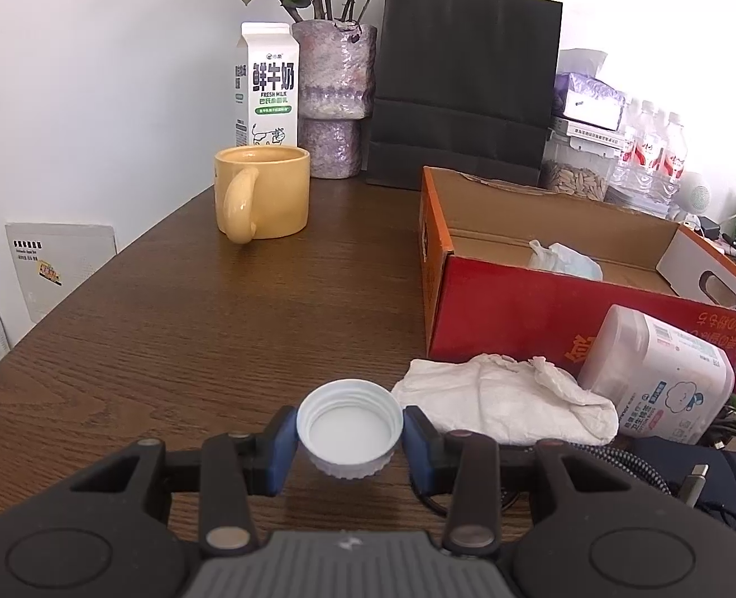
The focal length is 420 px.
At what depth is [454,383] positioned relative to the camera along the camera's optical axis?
209mm

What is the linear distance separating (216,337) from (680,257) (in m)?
0.487

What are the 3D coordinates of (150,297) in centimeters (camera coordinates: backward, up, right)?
(-28.5, 0.2, -16.4)

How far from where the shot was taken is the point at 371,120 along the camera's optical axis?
556 mm

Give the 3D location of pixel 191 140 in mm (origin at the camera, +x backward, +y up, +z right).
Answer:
(-687, 297, -325)

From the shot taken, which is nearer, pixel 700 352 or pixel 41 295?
pixel 700 352

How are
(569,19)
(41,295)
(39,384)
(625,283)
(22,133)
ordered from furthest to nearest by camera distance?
1. (41,295)
2. (22,133)
3. (569,19)
4. (625,283)
5. (39,384)

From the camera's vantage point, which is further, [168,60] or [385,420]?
[168,60]

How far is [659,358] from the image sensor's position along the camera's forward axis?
17.0cm

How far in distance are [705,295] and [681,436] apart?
0.840ft

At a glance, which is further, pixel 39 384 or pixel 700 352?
pixel 39 384

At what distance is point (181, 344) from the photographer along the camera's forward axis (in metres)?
0.242

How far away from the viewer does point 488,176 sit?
1.875 feet

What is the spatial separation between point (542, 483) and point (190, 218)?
438 mm

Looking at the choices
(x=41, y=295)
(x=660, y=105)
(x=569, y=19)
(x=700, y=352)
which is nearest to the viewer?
(x=700, y=352)

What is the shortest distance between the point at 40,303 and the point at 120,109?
2.088 feet

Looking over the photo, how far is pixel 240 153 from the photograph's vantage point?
1.337ft

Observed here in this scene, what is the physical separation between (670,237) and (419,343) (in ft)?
1.237

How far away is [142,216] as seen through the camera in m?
0.770

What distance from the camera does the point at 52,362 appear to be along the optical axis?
20.9cm

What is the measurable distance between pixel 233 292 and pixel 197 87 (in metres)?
0.544

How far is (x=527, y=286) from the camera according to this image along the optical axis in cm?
21.2

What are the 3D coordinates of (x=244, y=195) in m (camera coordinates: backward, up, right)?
(-0.322, 0.085, -0.099)
